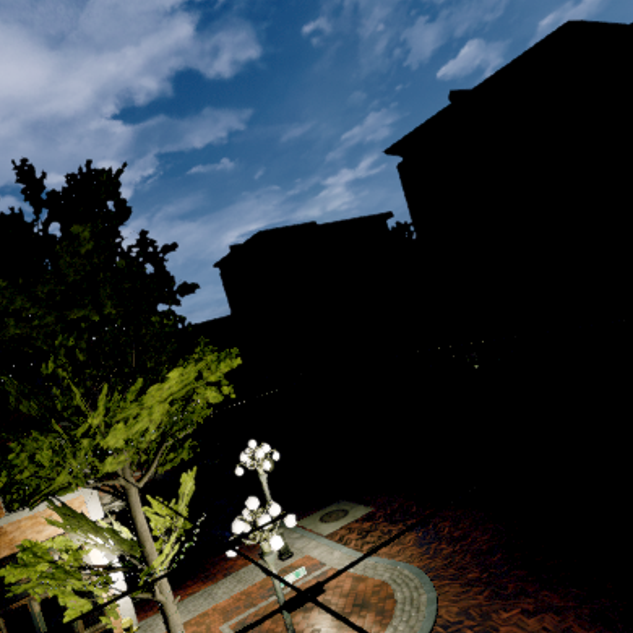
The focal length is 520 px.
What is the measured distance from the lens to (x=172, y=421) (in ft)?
30.8

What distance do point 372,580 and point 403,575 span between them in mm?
795

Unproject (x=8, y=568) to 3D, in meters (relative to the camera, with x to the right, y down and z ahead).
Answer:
(-5.61, 4.62, 9.01)

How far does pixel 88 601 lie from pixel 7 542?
4.78 meters

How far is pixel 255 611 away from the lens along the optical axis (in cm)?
1246

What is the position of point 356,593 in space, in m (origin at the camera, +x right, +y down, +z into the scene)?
(0.96, 6.76, 12.16)

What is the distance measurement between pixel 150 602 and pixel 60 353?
34.1 ft

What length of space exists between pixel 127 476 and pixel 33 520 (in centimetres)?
408

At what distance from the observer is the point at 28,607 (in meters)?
11.3

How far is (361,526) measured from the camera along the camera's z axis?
16.1 meters

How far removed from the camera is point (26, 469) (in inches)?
273

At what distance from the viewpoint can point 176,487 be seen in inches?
1089

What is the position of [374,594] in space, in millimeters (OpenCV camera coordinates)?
(1367, 6674, 11944)

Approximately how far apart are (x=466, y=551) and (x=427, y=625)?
3118mm

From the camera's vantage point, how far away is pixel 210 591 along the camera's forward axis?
14143mm

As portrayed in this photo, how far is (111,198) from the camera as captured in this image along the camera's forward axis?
9889 millimetres

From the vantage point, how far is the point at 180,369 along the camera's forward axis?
29.1ft
